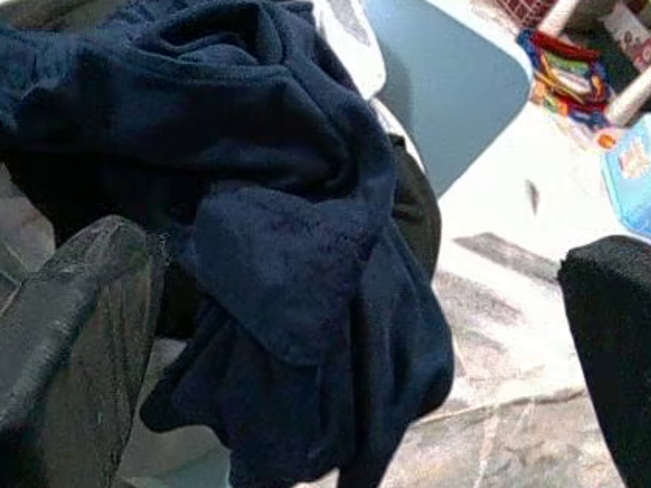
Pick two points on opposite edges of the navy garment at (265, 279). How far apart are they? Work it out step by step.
Physical span ≈ 26.9 cm
Endpoints: (111, 17), (382, 476)
Apparent span = √((382 - 111)² + (476 - 17)²) = 533 px
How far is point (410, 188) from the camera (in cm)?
38.3
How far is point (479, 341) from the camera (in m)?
1.161
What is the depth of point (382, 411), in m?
0.269
